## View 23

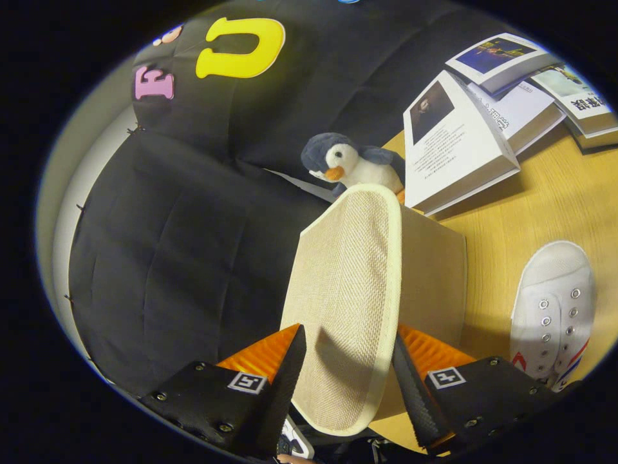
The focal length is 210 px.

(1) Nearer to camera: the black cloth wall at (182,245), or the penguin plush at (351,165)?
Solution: Between the black cloth wall at (182,245) and the penguin plush at (351,165), the one that comes first in depth is the penguin plush.
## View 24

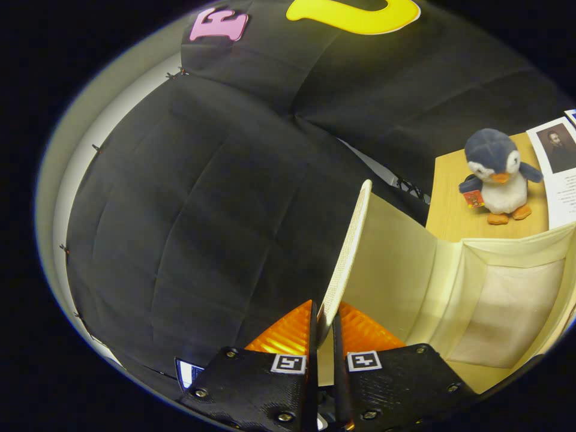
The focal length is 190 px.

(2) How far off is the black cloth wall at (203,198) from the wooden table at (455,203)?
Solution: The segment joining the wooden table at (455,203) and the black cloth wall at (203,198) has a length of 76.1 cm.
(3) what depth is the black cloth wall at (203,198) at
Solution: By my estimate, the black cloth wall at (203,198) is 60.6 cm from the camera.
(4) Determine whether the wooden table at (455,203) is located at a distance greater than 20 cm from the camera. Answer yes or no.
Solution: yes
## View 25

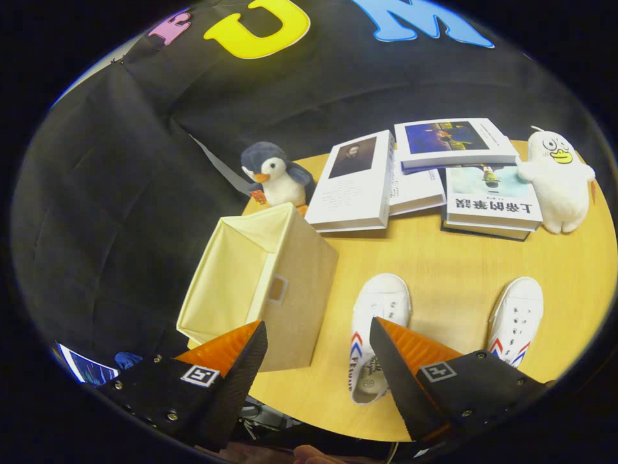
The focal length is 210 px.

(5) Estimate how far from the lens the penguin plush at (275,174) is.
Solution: The distance from the camera to the penguin plush at (275,174) comes out to 42.6 cm.
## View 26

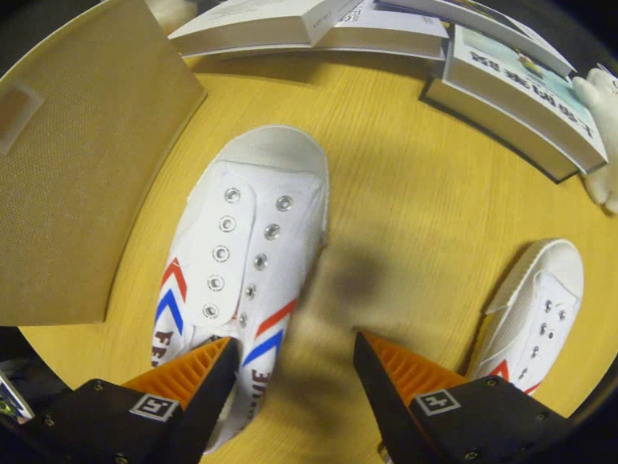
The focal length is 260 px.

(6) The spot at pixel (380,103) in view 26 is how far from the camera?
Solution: Measured from the camera, the spot at pixel (380,103) in view 26 is 18.9 cm away.
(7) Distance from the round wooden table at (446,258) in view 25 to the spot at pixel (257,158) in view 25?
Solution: Between the spot at pixel (257,158) in view 25 and the round wooden table at (446,258) in view 25, the distance is 41.5 cm.
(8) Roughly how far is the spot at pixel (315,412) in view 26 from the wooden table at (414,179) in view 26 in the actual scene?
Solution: The actual distance between the spot at pixel (315,412) in view 26 and the wooden table at (414,179) in view 26 is close to 21.3 cm.
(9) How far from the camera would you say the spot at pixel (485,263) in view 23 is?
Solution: From the lens, the spot at pixel (485,263) in view 23 is about 17.2 cm away.
